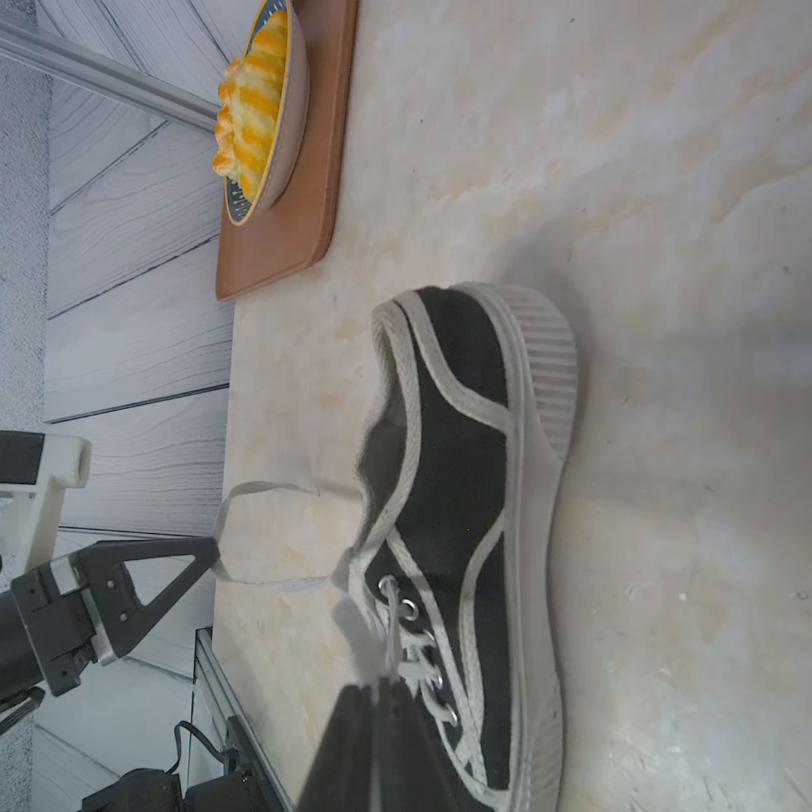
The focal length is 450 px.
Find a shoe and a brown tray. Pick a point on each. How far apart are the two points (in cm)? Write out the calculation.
Shoe: at (473, 413), depth ~ 16.2 cm
Brown tray: at (279, 243), depth ~ 47.1 cm
Offset across the image ~ 22.1 cm
Depth offset = 47.1 - 16.2 = 30.9 cm
Straight-line distance = sqrt(offset across the image**2 + depth offset**2) = sqrt(22.1**2 + 30.9**2) = 38.0 cm
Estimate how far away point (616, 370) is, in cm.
17.6
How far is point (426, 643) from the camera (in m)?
0.183
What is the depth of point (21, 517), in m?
0.266
